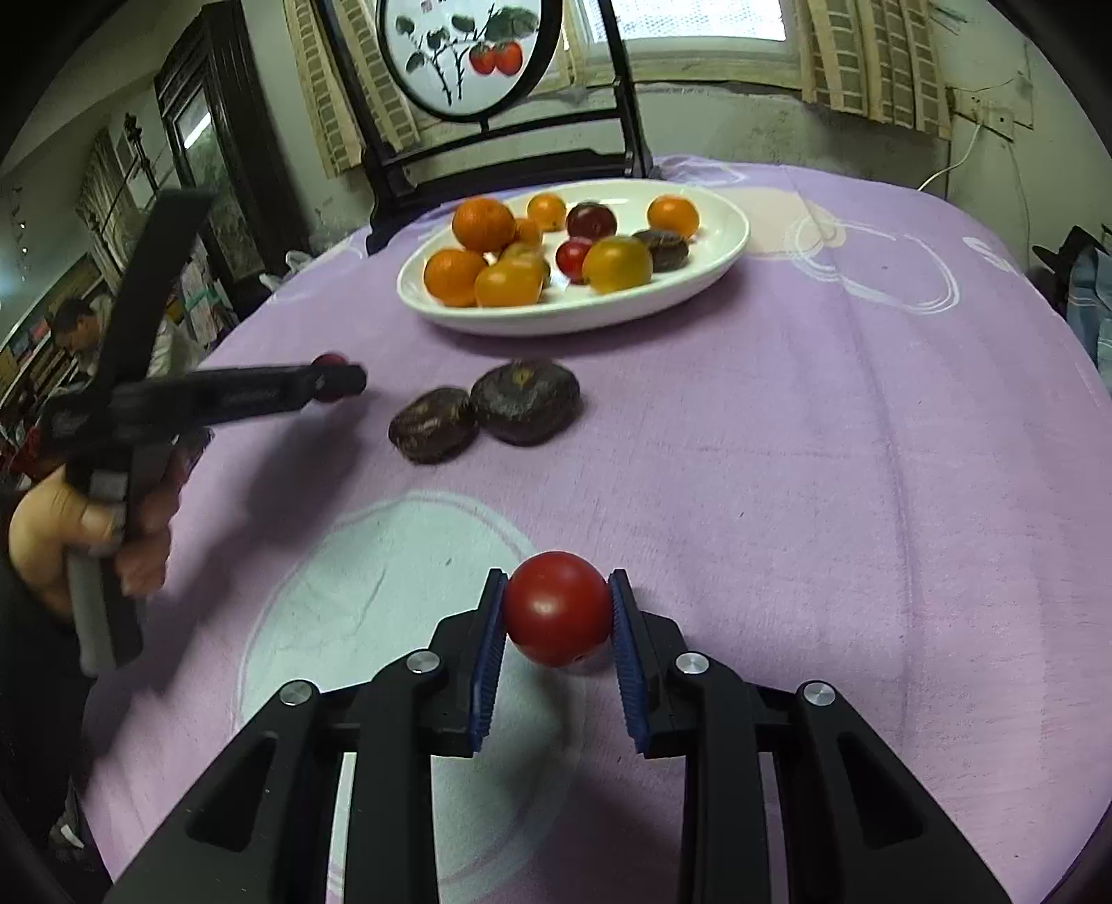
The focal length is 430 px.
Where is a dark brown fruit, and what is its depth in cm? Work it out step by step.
Location: (522, 403)
Opposite edges: (477, 418), (578, 385)
Size in the image = sqrt((578 - 477)^2 + (418 - 385)^2) = 106 px
Real size ≈ 4.6 cm
Depth = focal length * real size / size in the image = 430 * 4.6 / 106 = 18.7 cm
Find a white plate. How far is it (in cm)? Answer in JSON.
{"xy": [569, 309], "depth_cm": 19.2}
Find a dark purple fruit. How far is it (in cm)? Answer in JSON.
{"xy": [592, 221], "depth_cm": 27.3}
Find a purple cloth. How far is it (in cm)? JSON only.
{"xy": [843, 462], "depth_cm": 14.6}
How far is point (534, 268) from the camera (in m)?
0.230
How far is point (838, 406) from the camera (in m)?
0.163
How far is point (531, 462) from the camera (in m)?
0.181
